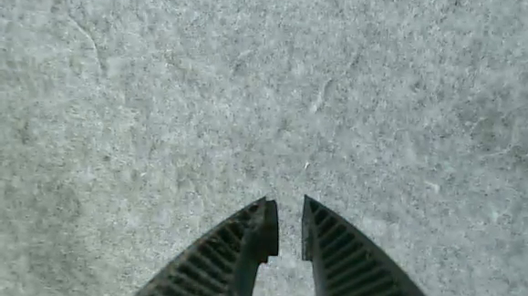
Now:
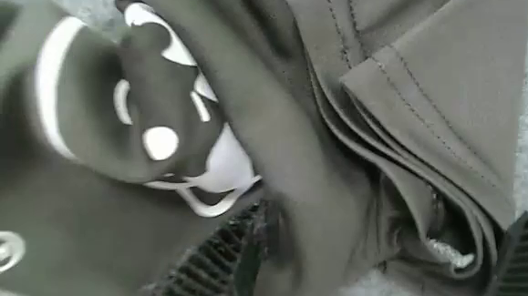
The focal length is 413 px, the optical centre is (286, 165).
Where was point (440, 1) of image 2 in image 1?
out of view
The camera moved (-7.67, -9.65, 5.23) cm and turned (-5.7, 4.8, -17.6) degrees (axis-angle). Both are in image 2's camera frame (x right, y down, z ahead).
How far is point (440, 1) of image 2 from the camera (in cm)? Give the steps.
Match in image 1: out of view, so can't triangulate
Depth ≈ 14.2 cm
